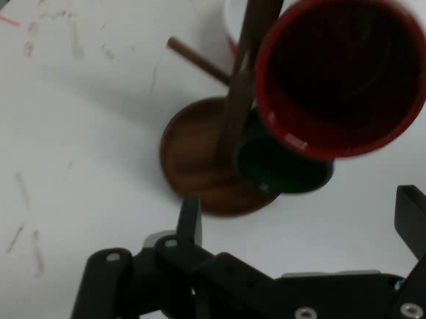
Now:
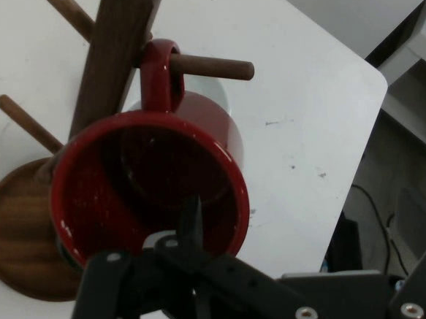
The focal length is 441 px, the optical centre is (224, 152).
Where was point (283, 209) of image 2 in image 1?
hidden
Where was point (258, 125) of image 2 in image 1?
hidden
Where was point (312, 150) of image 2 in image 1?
hidden
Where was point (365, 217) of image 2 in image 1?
out of view
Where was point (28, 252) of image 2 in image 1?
[204, 181]
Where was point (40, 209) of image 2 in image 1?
[202, 146]
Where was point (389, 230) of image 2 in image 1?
out of view
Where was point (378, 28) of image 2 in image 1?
out of view
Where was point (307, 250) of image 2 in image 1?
out of view
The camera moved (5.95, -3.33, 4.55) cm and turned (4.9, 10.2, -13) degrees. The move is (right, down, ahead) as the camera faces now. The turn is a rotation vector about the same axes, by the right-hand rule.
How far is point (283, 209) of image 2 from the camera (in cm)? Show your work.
Same point in image 1: hidden, so can't triangulate
Estimated depth: about 56.6 cm
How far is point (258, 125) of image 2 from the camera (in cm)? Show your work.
Same point in image 1: hidden, so can't triangulate
Estimated depth: about 62.4 cm
